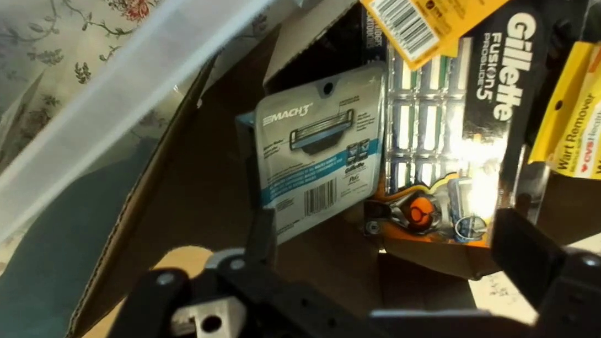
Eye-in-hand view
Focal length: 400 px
Please compute the straight-line distance between the razor pack near 441,135 and the spot at 404,328. 215mm
distance from camera to the razor pack near 441,135? 283mm
If you stretched a string from the spot at 510,213 straight to the white box near 320,146, how long would it be? 139mm
When you look at this picture and think about how far things are from the camera, which would you say is nearer, the spot at 387,277 or the white box near 320,146? The white box near 320,146
which of the spot at 160,51 and the spot at 510,213 does the camera see from farther away The spot at 510,213
Is the spot at 215,113 set back farther from the camera than the spot at 262,251? Reply YES or NO. YES
the depth at the spot at 404,328? 91mm
